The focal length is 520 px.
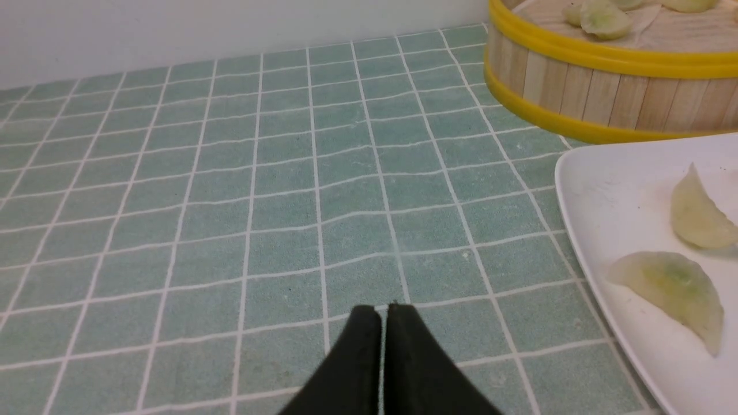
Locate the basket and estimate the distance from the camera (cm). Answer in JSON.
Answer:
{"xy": [606, 98], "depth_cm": 36.1}

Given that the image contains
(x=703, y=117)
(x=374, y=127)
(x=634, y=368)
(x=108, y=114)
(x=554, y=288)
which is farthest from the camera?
(x=108, y=114)

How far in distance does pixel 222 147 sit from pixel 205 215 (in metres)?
0.086

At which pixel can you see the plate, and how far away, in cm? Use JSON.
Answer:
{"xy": [600, 189], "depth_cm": 33.3}

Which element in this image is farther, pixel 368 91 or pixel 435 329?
pixel 368 91

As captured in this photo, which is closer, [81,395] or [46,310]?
[81,395]

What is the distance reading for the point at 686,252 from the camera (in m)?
0.291

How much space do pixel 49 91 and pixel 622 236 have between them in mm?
540

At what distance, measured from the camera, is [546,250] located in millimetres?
312

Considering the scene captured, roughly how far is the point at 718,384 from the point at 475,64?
13.67 inches

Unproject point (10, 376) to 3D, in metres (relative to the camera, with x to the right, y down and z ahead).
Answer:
(-0.191, 0.086, 0.276)

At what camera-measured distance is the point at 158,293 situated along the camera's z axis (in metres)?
0.311

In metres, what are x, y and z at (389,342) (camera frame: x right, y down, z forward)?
(0.004, 0.025, 0.100)

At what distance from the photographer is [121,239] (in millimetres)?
350

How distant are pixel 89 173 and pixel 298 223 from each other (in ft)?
0.621

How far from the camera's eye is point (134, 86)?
0.521 m

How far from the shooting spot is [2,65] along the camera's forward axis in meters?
0.528

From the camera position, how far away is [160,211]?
37.0 centimetres

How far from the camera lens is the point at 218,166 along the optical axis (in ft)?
1.330
